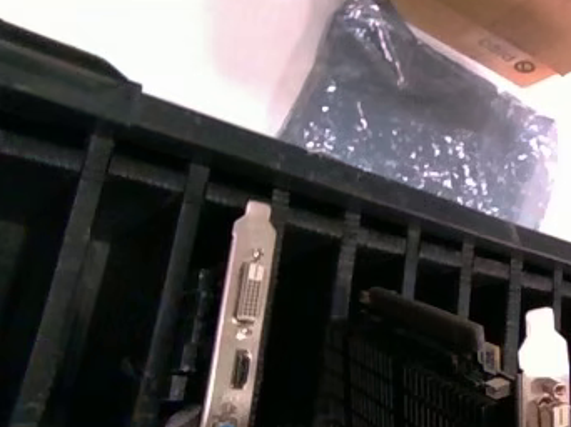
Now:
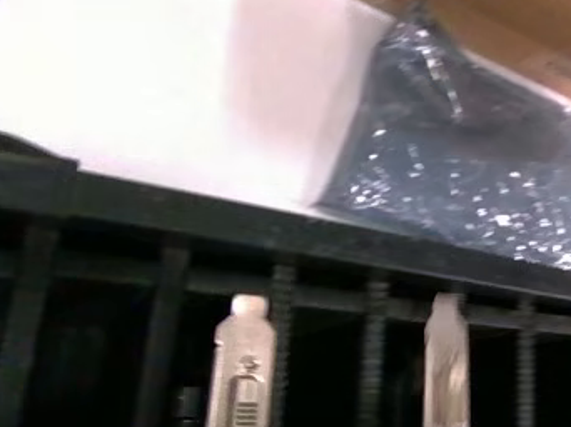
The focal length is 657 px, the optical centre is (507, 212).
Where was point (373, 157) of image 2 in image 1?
[324, 110]
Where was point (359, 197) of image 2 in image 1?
[310, 142]
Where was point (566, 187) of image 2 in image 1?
[492, 155]
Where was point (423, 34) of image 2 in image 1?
[375, 8]
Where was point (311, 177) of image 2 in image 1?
[268, 123]
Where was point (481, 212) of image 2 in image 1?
[416, 168]
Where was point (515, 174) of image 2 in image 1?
[448, 138]
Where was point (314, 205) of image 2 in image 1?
hidden
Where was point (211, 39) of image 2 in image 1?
out of view
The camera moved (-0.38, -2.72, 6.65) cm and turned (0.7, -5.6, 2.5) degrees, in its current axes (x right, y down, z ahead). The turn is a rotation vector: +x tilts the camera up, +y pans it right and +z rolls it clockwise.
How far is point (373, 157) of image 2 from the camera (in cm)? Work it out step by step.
Same point in image 1: (324, 110)
Lens distortion: small
With the camera's turn undone = (324, 110) rotated by (-0.7, 5.6, -2.5) degrees = (388, 127)
Disparity in y = 127 - 157 = -30 px
Pixels from centre = 127 - 212 = -85 px
Depth = (focal length * move down - pixels from centre * move ahead) / disparity = (657 * (-2.72) - (-85) * 6.65) / (-30) = (-1787.04 - (-565.25)) / (-30) = -1221.79 / (-30) = 40.7 cm
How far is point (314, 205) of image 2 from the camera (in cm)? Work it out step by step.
Same point in image 1: hidden, so can't triangulate
Depth ~ 39.9 cm
